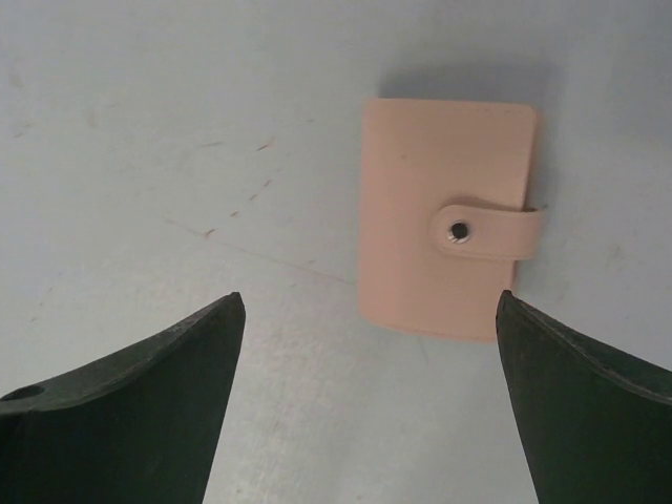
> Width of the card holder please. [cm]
8 centimetres.
